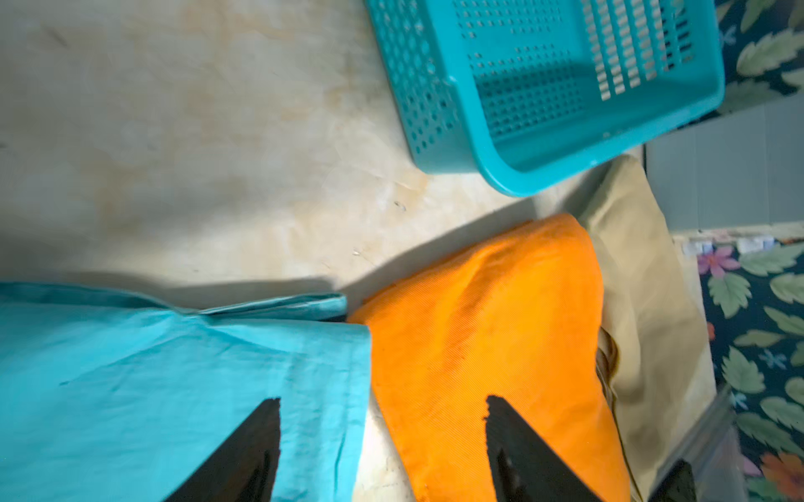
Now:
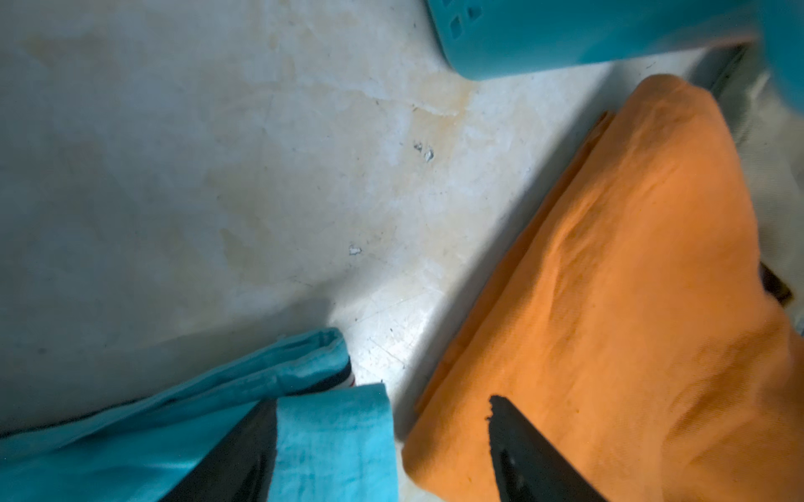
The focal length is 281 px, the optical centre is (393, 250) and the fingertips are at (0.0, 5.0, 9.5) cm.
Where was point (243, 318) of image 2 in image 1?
[292, 276]
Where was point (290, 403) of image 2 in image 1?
[315, 323]
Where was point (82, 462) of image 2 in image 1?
[211, 323]
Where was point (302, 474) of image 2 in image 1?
[317, 362]
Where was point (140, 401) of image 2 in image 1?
[236, 304]
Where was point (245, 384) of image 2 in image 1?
[291, 308]
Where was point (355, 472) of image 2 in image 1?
[346, 367]
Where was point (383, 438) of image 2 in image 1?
[364, 352]
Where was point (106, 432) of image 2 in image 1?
[220, 315]
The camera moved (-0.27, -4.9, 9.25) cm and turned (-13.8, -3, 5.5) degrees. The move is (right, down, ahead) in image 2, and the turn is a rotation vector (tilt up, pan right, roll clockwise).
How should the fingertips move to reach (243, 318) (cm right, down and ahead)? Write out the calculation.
Same point in image 1: (292, 276)
Lens distortion: small
With the camera's turn undone = (292, 276) rotated by (13.8, 3, -5.5) degrees = (308, 217)
Disparity in y = 217 - 318 = -101 px
Pixels from centre = 217 - 250 = -33 px
Depth = (focal length · move down - pixels from centre · move ahead) / disparity = (281 · (-4.9) - (-33) · 9.25) / (-101) = (-1376.9 - (-305.25)) / (-101) = -1071.65 / (-101) = 10.6 cm
Right of the camera ≈ -5.6 cm
Down from the camera ≈ 2.4 cm
Offset = (right, down, depth) - fingertips = (-5.6, 2.4, 10.6) - (0.0, 5.0, 9.5) = (-5.6, -2.6, 1.1) cm
If I closed now, would that point be between the fingertips? no
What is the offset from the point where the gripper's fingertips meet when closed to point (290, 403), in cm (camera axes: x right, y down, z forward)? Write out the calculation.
Same point in image 1: (315, 323)
Lens distortion: small
With the camera's turn undone = (315, 323) rotated by (13.8, 3, -5.5) degrees = (337, 259)
Disparity in y = 259 - 403 = -144 px
Pixels from centre = 259 - 250 = 9 px
Depth = (focal length · move down - pixels from centre · move ahead) / disparity = (281 · (-4.9) - 9 · 9.25) / (-144) = (-1376.9 - 83.25) / (-144) = -1460.15 / (-144) = 10.1 cm
Right of the camera ≈ -3.7 cm
Down from the camera ≈ 5.1 cm
Offset = (right, down, depth) - fingertips = (-3.7, 5.1, 10.1) - (0.0, 5.0, 9.5) = (-3.7, 0.1, 0.6) cm
If I closed now, would that point be between the fingertips? maybe
